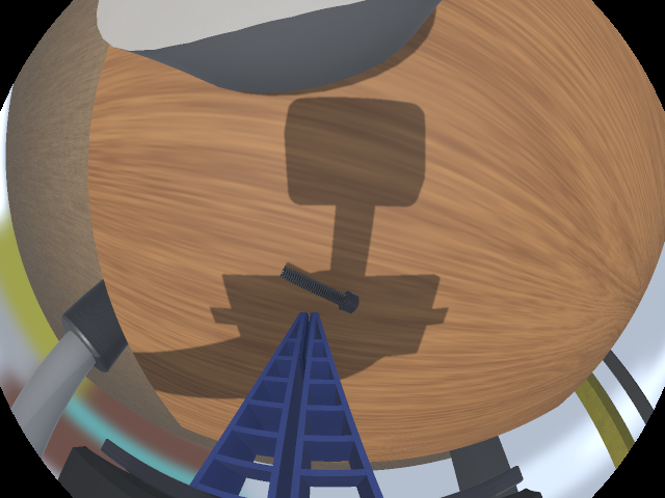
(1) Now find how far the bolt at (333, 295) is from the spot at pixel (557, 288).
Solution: approx. 17.0cm
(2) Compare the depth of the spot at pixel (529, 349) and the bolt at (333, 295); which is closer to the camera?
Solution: the bolt at (333, 295)
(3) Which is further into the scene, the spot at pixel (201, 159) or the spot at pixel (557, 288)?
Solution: the spot at pixel (557, 288)
